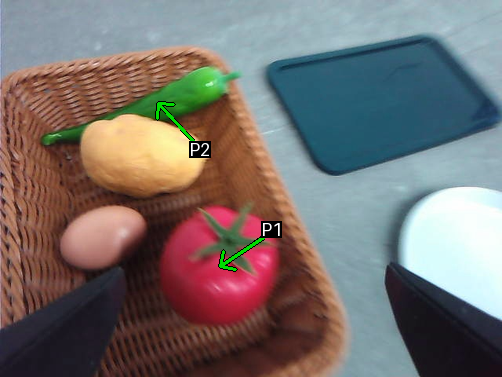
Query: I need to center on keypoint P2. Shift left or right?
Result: left
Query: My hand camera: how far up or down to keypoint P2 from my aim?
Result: up 3.1 centimetres
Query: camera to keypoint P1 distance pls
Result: about 22.1 centimetres
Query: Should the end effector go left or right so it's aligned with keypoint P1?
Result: left
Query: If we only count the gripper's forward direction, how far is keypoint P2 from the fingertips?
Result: about 21.7 centimetres
